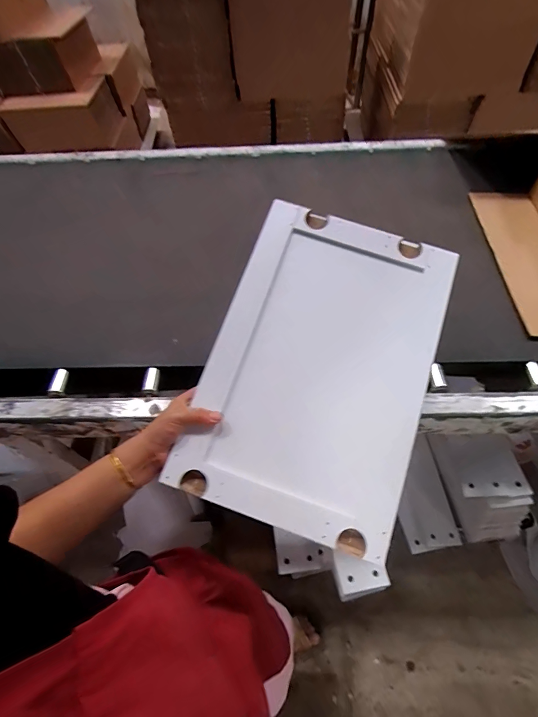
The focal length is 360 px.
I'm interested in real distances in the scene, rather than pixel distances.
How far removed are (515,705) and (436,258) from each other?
4.530 ft

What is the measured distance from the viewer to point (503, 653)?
3.715 feet

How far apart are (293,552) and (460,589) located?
0.68 m

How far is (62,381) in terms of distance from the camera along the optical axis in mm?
792

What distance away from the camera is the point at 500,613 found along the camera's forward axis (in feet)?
3.98

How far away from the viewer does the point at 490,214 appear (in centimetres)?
101.6

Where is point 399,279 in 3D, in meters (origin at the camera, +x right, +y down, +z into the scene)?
(0.178, -0.107, 0.492)

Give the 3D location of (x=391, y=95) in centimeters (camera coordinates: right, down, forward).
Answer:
(64.9, -138.7, 191.4)

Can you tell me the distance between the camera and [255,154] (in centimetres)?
125.2

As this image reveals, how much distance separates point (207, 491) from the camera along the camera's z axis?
42.3 centimetres

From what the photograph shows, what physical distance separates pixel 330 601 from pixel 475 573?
1.694 ft

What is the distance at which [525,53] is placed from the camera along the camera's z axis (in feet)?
5.44

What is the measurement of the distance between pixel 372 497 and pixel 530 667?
1.24 m

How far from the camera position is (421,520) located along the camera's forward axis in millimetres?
1182

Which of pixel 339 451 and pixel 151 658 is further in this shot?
pixel 339 451

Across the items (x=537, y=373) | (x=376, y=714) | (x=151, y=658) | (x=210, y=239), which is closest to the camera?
(x=151, y=658)

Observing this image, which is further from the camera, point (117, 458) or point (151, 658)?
point (117, 458)

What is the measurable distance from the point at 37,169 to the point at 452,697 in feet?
7.32

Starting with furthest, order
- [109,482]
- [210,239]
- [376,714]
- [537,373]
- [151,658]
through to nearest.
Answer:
[210,239] → [376,714] → [537,373] → [109,482] → [151,658]

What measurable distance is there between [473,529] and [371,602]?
434 mm

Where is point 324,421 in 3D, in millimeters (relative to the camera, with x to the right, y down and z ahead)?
(69, 78, 444)

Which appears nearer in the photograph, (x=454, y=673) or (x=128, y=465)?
(x=128, y=465)

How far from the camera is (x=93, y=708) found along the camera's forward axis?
0.605 ft
